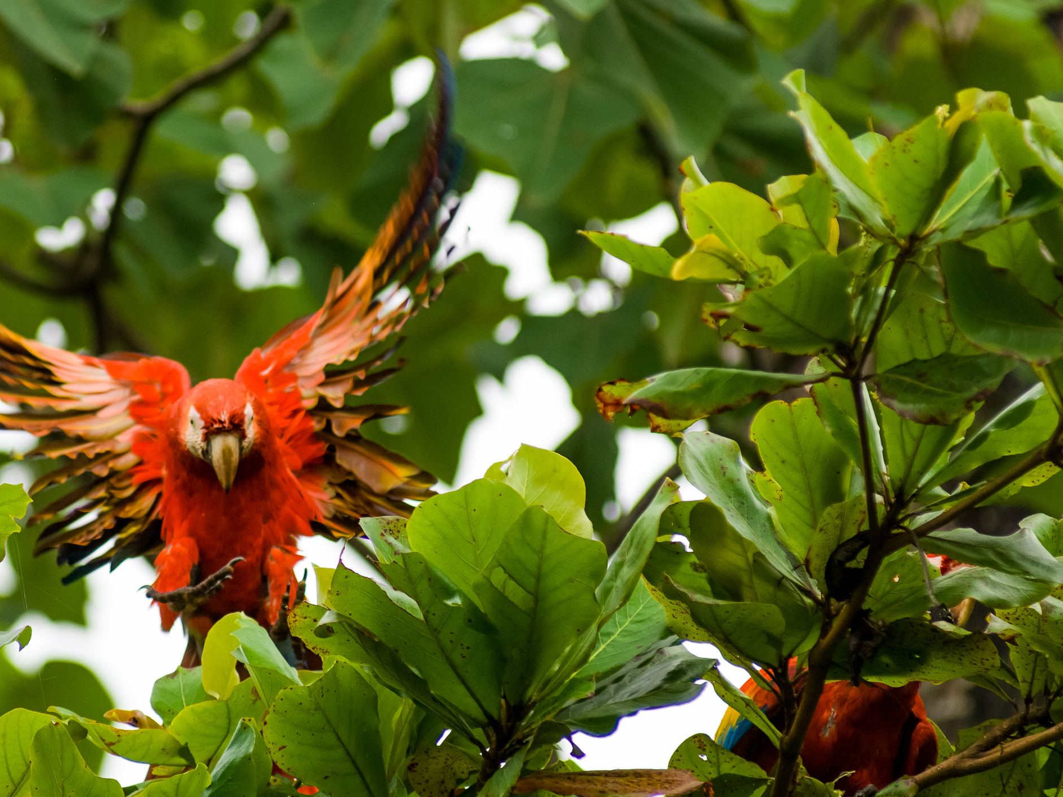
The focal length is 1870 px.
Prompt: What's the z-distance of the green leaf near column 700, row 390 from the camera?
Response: 1.64 metres

